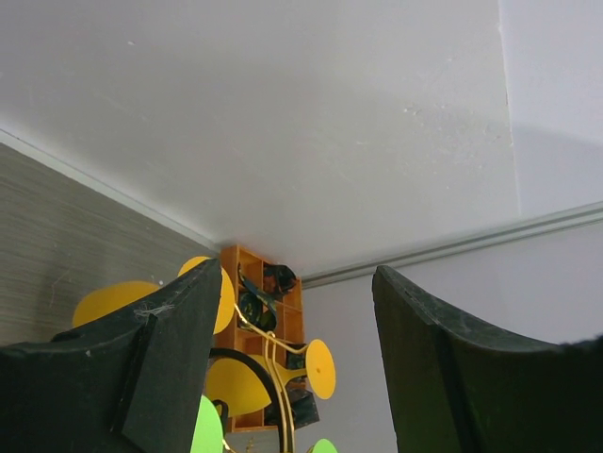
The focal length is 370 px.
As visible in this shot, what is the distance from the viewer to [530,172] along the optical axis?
623 millimetres

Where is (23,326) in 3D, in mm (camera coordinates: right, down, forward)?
(-331, 116, 434)

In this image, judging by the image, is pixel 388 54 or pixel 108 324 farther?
pixel 388 54

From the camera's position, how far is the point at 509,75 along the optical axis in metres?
0.447

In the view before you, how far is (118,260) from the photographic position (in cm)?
56.8

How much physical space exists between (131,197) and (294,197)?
0.281 meters

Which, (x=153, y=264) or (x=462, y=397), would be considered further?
(x=153, y=264)

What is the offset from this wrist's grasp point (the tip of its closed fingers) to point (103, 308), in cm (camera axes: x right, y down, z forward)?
(-20.0, 6.5, 22.4)

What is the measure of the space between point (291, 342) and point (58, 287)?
1.707 feet

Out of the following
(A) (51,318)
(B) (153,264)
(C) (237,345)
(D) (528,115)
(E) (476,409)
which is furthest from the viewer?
(C) (237,345)

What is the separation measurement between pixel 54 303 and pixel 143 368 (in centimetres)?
49.1

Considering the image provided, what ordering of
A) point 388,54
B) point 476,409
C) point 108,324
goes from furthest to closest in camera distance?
1. point 388,54
2. point 108,324
3. point 476,409

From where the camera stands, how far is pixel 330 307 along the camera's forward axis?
0.956 m

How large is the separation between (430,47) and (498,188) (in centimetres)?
35.4

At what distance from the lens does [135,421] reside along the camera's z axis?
74mm

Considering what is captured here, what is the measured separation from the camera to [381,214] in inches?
28.58

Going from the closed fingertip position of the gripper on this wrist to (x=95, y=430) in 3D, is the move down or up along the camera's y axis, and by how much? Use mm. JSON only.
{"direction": "down", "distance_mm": 19}

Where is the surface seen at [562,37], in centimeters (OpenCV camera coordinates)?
(28.9, -21.2, 40.6)

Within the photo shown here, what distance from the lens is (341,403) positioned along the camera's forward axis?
0.844m

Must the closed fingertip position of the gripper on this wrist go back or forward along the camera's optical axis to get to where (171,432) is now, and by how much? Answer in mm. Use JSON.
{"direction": "back", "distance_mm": 55}

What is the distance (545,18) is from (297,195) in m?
0.414

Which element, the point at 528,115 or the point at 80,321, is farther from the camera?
the point at 528,115

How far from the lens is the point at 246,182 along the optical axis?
61.7cm

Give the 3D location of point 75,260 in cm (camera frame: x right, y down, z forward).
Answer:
(-31.5, 4.5, 51.0)

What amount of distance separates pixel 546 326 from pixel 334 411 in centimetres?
48.4

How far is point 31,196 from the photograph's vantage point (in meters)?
0.482

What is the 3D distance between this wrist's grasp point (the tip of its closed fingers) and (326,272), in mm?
833
